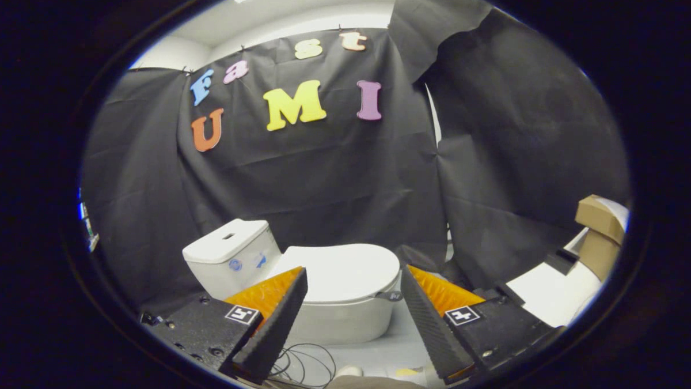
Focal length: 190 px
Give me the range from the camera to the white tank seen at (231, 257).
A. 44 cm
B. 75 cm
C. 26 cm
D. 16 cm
A.
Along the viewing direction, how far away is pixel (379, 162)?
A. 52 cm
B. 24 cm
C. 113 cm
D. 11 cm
C.
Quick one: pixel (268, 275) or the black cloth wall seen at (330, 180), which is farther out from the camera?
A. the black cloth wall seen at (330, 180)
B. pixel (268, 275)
A.
